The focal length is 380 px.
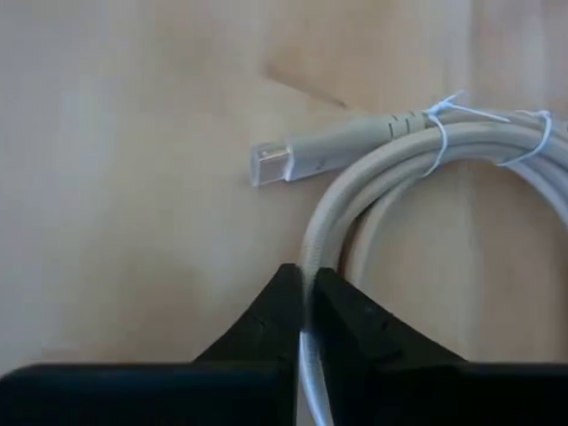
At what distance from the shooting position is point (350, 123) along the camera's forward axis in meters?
0.123

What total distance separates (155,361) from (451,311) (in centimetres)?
10.0

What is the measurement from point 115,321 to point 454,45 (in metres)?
0.163

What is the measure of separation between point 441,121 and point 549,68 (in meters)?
0.094

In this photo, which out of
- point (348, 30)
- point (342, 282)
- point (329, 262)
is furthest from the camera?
point (348, 30)

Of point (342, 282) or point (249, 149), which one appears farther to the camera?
point (249, 149)

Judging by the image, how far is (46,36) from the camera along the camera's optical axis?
10.5 cm

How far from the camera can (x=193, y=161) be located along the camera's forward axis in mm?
114

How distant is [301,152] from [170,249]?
4.7cm

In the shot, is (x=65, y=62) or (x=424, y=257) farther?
(x=424, y=257)

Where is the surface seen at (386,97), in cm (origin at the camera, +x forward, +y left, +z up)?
(14.3, -3.8, 4.3)

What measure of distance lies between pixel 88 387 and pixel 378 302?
0.347ft

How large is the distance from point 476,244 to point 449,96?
59mm

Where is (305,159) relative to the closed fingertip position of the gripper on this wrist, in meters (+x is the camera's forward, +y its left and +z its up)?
(0.007, 0.000, 0.037)

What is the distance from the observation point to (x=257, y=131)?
122 millimetres

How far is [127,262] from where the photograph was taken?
10.2cm

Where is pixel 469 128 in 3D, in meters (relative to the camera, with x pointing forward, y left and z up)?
(0.127, -0.060, 0.028)

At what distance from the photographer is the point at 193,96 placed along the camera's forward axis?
117 mm

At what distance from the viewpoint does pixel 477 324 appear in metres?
0.139

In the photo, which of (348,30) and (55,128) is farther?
(348,30)

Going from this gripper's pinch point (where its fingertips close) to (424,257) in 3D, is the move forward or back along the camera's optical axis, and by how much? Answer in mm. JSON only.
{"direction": "forward", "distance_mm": 27}

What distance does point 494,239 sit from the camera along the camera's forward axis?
0.486ft

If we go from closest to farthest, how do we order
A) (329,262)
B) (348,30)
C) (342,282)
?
(342,282) → (329,262) → (348,30)

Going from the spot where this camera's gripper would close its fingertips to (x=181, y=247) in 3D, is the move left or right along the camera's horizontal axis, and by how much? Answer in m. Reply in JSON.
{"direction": "left", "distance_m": 0.036}

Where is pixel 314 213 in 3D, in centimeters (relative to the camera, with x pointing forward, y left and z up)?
(11.7, -0.9, 0.0)

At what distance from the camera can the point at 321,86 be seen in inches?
5.27

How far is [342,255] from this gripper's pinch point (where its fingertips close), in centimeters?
2.0
